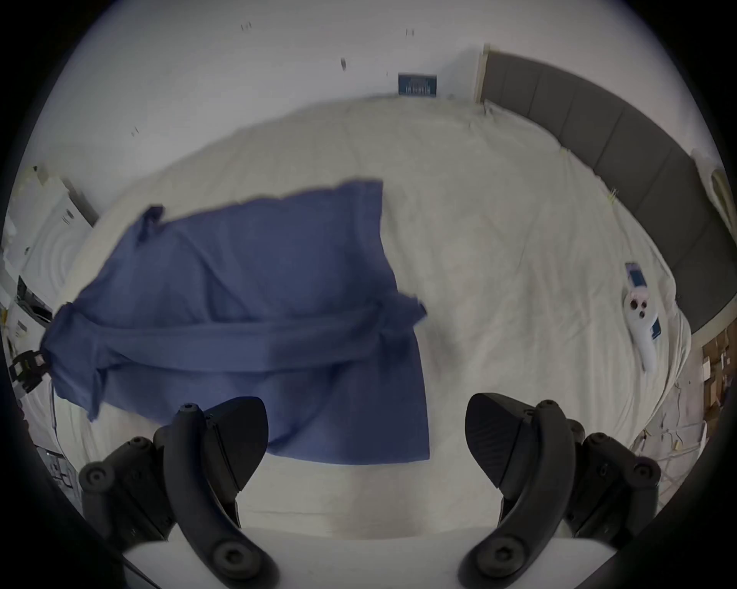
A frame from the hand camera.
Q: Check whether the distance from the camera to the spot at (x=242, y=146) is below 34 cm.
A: No
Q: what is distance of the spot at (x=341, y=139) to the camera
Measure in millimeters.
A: About 368 mm
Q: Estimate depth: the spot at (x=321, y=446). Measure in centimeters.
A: About 13.2 cm
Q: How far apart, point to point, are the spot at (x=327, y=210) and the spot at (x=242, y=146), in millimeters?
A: About 448 mm
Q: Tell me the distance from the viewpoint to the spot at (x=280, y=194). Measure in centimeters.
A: About 28.1 cm
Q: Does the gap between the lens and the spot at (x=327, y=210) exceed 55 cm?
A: No
